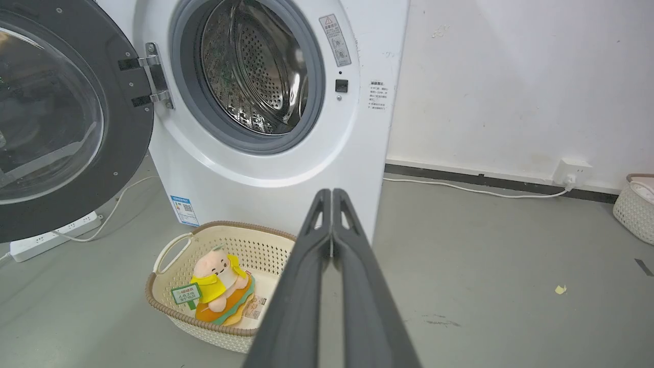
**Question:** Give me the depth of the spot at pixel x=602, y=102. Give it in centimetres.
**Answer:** 76.1cm

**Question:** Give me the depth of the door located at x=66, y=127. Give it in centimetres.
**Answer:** 43.0cm

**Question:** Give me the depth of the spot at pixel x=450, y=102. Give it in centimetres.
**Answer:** 89.0cm

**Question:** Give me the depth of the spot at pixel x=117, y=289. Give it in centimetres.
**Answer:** 63.3cm

